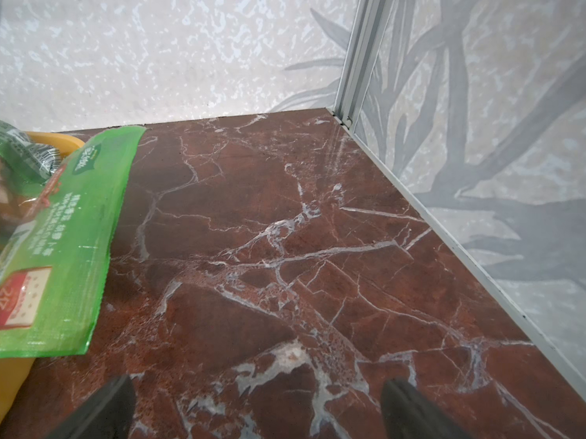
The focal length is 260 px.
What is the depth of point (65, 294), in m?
0.10
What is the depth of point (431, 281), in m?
0.22
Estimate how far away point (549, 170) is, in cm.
22.5
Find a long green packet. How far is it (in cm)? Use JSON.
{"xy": [43, 284], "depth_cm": 10.6}
